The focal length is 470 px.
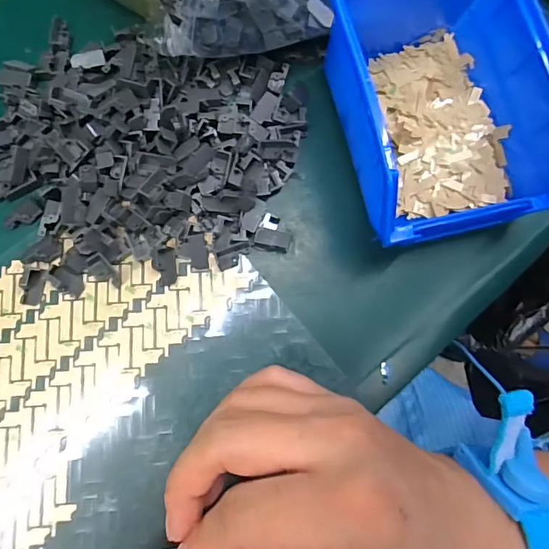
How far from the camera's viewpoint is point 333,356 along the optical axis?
280 mm

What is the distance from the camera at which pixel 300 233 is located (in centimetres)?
28.8

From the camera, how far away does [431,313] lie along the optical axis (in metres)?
0.291

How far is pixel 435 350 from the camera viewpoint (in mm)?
286

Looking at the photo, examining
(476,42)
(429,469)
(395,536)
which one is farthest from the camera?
(476,42)

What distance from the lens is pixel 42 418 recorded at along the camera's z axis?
260 mm

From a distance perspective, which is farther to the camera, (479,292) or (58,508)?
(479,292)

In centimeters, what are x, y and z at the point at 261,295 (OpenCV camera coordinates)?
(-0.8, 1.2, 28.2)

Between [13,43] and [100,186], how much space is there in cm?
12.6

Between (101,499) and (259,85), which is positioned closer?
(101,499)

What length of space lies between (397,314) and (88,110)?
22.1 centimetres

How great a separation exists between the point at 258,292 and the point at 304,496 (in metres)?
0.144

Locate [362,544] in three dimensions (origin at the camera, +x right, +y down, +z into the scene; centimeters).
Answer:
(2.4, 7.6, 14.4)

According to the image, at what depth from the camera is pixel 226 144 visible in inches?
11.08

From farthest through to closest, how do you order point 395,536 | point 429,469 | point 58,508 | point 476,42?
point 476,42 → point 58,508 → point 429,469 → point 395,536

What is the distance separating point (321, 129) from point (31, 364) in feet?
0.735

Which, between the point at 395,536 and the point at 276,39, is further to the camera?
the point at 276,39

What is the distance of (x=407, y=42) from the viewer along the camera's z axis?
306 mm

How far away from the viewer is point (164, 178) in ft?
0.888

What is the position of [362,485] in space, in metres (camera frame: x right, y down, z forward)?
(0.026, 0.062, 0.149)

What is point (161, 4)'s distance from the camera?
0.833 feet

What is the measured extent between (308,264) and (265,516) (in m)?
0.160

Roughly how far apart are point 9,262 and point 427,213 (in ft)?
0.814
